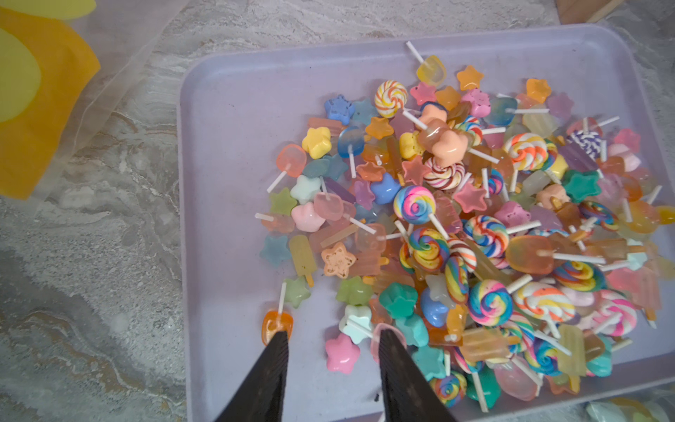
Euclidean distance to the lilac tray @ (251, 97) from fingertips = 7.0 inches
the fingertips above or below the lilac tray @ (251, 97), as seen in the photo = below
